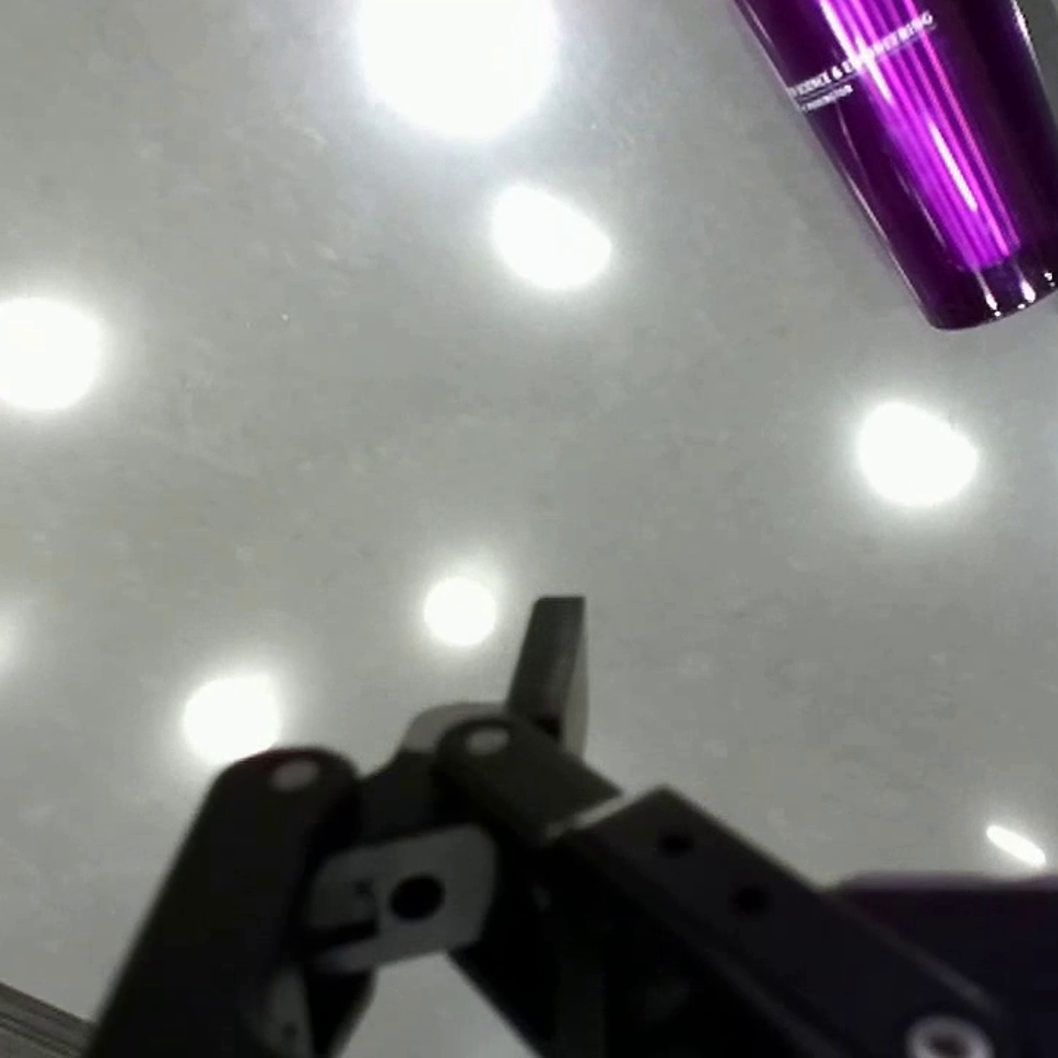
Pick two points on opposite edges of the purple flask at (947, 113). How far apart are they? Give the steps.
True size ≈ 7.2 cm
Endpoints: (844, 175), (1035, 62)
Size in the image = √((1035 - 844)² + (175 - 62)²) = 222 px
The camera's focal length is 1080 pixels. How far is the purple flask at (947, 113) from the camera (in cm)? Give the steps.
Distance from the camera = focal length · true size / size in the image = 1080 · 7.2 / 222 = 35.0 cm
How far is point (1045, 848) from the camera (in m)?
0.561
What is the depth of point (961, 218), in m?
0.370
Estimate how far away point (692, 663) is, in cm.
54.1
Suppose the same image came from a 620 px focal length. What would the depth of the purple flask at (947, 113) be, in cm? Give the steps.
Distance from the camera = focal length · true size / size in the image = 620 · 7.2 / 222 = 20.1 cm
